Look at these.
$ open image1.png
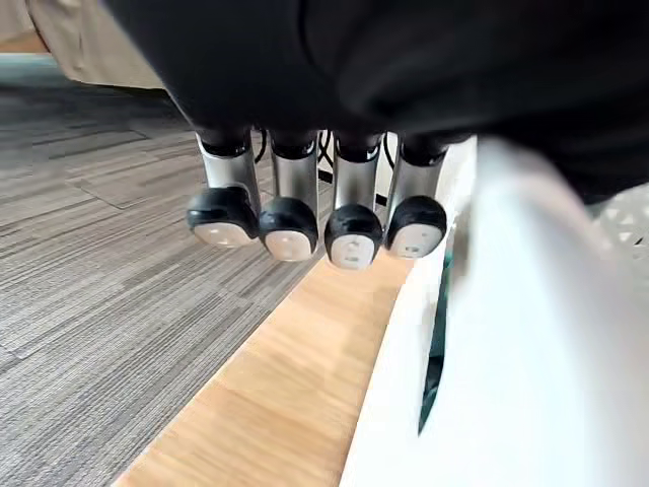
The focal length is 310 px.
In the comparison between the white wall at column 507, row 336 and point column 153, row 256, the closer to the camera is the white wall at column 507, row 336.
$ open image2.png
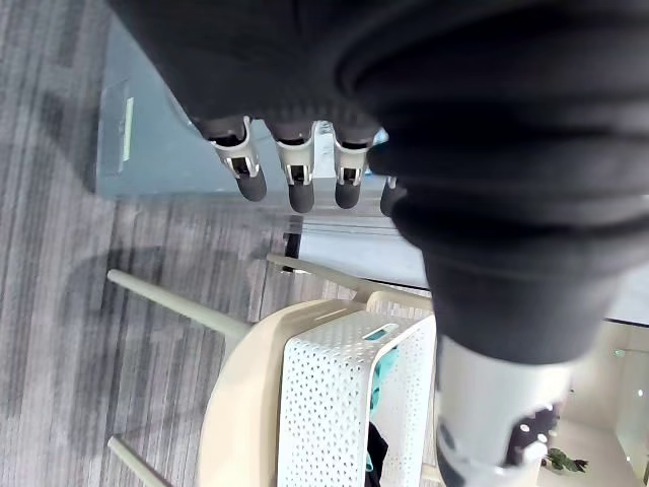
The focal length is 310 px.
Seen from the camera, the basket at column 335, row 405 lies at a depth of 13 in.
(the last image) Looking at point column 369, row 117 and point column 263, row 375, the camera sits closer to point column 369, row 117.
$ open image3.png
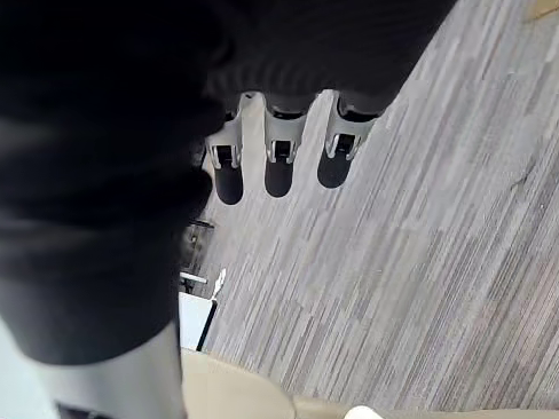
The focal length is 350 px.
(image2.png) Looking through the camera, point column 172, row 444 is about 29 in away.
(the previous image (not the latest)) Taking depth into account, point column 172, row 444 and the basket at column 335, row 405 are 25 in apart.
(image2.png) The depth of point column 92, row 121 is 21 in.
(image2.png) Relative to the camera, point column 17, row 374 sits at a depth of 19 in.
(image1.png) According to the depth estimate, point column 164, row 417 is 20 in from the camera.
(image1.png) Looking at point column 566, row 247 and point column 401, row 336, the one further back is point column 401, row 336.
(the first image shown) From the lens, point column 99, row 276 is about 27 in away.
